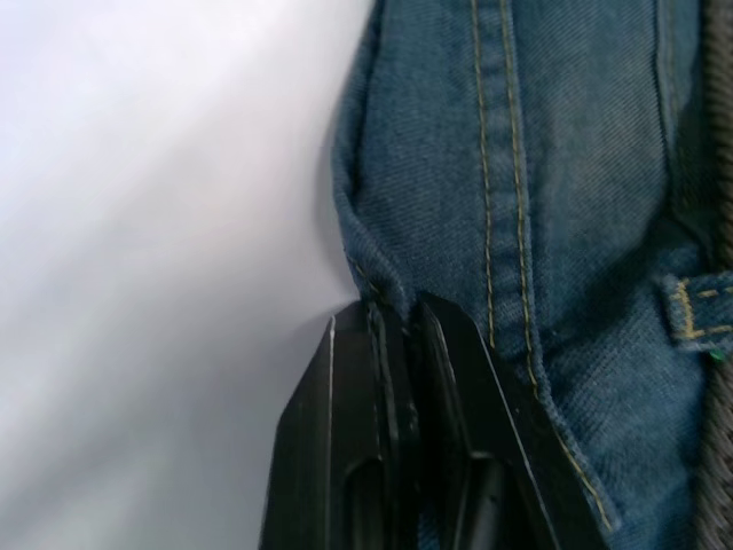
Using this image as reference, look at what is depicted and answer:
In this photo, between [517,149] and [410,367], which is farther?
[517,149]

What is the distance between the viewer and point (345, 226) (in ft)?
0.303

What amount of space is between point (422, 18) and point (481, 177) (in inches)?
1.74

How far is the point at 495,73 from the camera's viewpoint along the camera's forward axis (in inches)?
4.37

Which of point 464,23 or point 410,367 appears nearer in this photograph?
point 410,367

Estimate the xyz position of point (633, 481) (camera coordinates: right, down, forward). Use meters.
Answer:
(0.050, 0.040, 0.083)

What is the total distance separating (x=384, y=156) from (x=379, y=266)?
1.13 inches

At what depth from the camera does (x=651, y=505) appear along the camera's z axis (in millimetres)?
84

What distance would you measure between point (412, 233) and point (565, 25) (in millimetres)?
74

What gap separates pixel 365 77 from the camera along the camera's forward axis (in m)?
0.107

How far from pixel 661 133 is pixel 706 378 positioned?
0.063 meters

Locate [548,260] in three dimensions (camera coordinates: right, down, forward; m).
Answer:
(0.041, -0.002, 0.101)

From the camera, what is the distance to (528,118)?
109 millimetres

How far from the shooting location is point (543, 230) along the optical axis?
0.102 meters

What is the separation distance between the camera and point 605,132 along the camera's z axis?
0.366ft

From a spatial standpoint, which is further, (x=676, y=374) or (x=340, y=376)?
(x=676, y=374)

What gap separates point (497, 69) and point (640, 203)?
4.8 centimetres

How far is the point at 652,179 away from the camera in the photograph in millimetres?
111

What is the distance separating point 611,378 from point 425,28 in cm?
9.2

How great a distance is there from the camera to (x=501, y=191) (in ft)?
0.339

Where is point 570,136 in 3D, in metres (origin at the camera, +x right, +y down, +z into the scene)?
(0.050, -0.033, 0.109)
